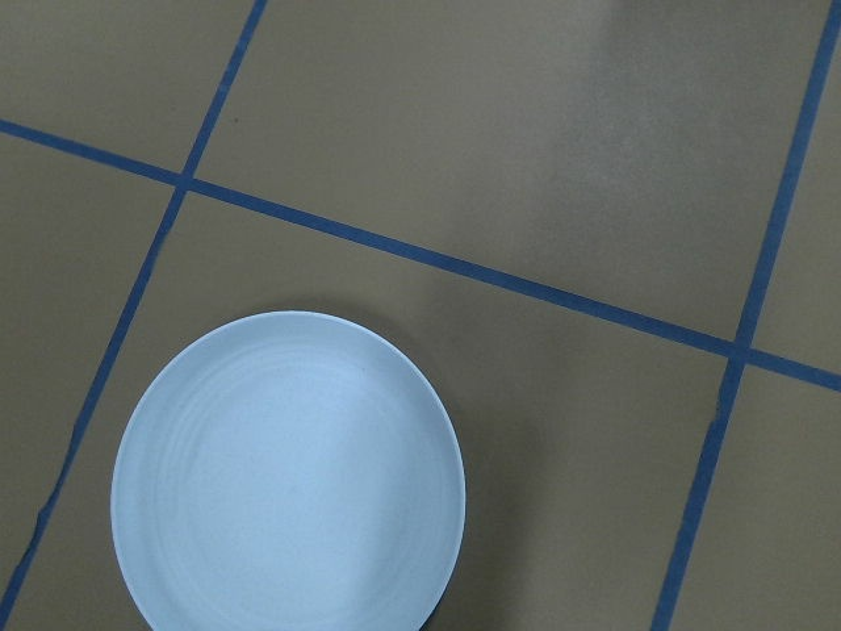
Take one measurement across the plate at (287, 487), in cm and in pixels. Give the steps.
Actual size ≈ 22.8 cm
Opposite edges: (114, 471), (463, 471)
Apparent size = 463 - 114 = 349 px
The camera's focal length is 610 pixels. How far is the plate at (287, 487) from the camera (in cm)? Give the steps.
Depth = focal length · actual size / apparent size = 610 · 22.8 / 349 = 39.9 cm
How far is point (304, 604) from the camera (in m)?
0.39
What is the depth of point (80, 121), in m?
0.48
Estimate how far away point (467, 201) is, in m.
0.42
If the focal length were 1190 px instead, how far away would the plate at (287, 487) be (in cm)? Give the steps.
Depth = focal length · actual size / apparent size = 1190 · 22.8 / 349 = 77.7 cm
